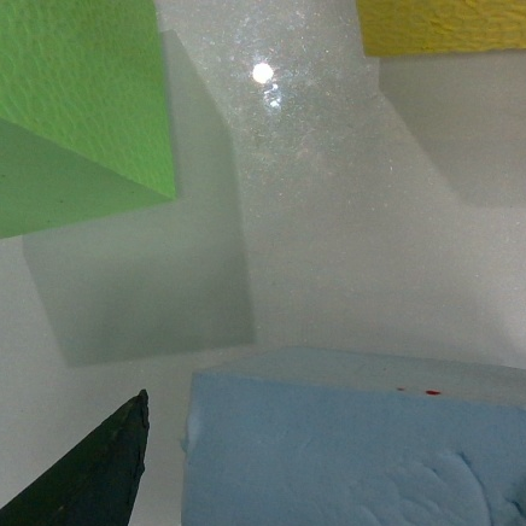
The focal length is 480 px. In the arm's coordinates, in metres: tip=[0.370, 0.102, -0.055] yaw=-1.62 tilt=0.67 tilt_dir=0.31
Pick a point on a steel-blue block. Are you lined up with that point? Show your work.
Steel-blue block: at (420, 481)
Going straight down, the gripper lands at: (327, 402)
Gap right in the picture ≈ 0.018 m
Gap up in the picture ≈ -0.006 m
Picture right, in the arm's axes = (cos(yaw), sin(yaw)) = (cos(-1.62), sin(-1.62)) = (-0.049, -0.999)
Picture up, in the arm's axes = (-sin(yaw), cos(yaw)) = (0.999, -0.049)
Move = gap right × picture right + gap up × picture up = 0.018 × (-0.049, -0.999) + (-0.006) × (0.999, -0.049) = (-0.007, -0.018) m
Target = tip + move = (0.370, 0.102) + (-0.007, -0.018) = (0.363, 0.084) m
Distance to move = √((-0.007)² + (-0.018)²) = 0.019 m
Lined up (within 0.02 m)? 0.019 < 0.02, so yes
